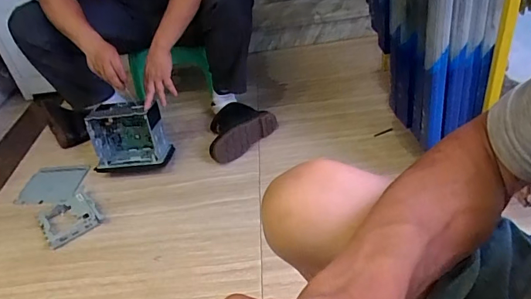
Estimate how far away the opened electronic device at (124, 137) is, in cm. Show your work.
Edge pixels: (92, 144), (173, 144)
Physical size ~ 22.5 cm
Size in pixels = 173 - 92 = 81 px
Focal length ~ 420 px
Distance = focal length * physical size / size in pixels = 420 * 22.5 / 81 = 116.7 cm
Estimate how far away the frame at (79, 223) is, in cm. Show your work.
Edge pixels: (43, 233), (95, 204)
Physical size ~ 15.1 cm
Size in pixels = sqrt((95 - 43)**2 + (233 - 204)**2) = 60 px
Distance = focal length * physical size / size in pixels = 420 * 15.1 / 60 = 105.7 cm
